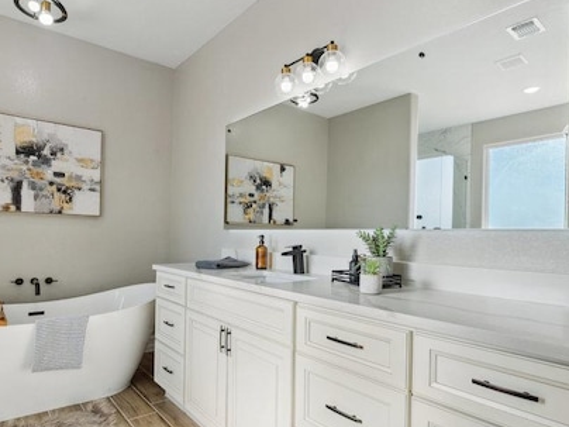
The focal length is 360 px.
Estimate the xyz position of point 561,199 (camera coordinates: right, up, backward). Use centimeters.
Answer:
(92, 4, -130)

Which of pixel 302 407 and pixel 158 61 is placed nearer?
pixel 302 407

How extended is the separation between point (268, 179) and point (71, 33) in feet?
7.09

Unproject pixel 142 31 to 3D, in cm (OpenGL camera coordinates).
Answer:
(-118, 148, -301)

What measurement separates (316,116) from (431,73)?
0.68 metres

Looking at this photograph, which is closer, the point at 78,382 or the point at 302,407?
the point at 302,407

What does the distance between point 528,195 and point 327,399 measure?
1.03 m

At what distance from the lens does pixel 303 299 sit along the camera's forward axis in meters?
1.39

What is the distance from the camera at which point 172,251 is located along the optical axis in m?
3.48

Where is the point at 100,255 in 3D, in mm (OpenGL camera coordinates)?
(-1656, -386, -3115)

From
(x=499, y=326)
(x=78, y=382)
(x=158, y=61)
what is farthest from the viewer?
(x=158, y=61)

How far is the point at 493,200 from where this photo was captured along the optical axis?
4.78 ft

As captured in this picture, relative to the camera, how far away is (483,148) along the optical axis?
4.93 ft

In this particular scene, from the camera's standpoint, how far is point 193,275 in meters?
2.04

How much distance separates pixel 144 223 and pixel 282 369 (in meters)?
2.42

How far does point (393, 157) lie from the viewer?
1808mm

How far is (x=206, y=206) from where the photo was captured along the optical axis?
303 centimetres

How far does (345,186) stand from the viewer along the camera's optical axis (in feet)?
6.57

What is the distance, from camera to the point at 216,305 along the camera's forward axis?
187 cm

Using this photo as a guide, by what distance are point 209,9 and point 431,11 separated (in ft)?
5.71

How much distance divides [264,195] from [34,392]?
6.19ft

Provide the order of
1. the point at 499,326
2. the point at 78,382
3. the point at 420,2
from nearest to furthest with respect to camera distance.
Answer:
the point at 499,326 < the point at 420,2 < the point at 78,382

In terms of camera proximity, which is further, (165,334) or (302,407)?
(165,334)
